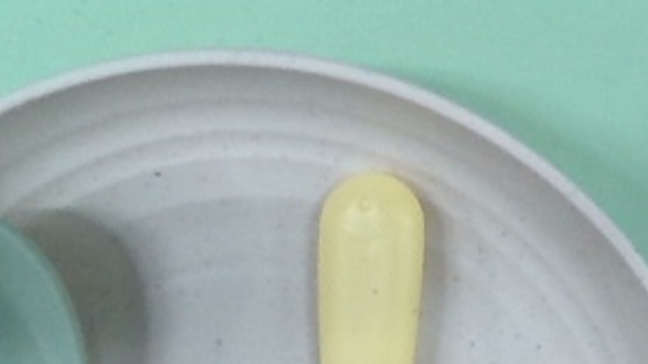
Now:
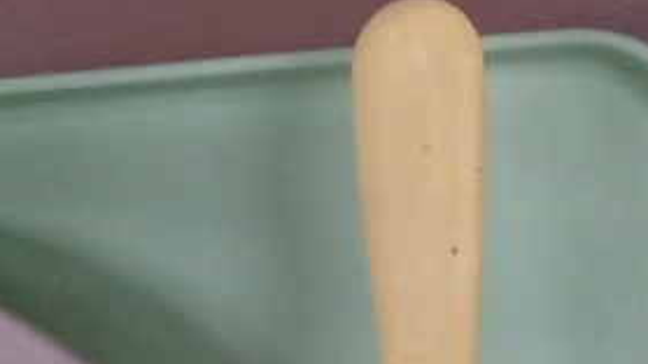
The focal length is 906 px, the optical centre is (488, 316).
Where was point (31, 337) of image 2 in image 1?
[475, 190]
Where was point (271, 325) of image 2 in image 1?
out of view
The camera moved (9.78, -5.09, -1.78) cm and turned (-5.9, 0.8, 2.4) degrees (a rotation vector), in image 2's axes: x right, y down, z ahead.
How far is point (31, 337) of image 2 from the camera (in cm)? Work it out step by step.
Match in image 1: (475, 190)
Lens distortion: small
With the camera's turn undone = (475, 190) rotated by (5.9, -0.8, -2.4) degrees = (455, 94)
Parallax in x = 455 - 31 = 424 px
Pixels from centre = 455 - 488 = -33 px
Depth = (focal length * move right - pixels from centre * move ahead) / parallax = (906 * 9.78 - (-33) * (-1.78)) / 424 = (8860.68 - 58.74) / 424 = 8801.94 / 424 = 20.8 cm
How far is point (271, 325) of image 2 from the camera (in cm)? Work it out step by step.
Match in image 1: out of view, so can't triangulate
Depth by eye ~ 21.3 cm
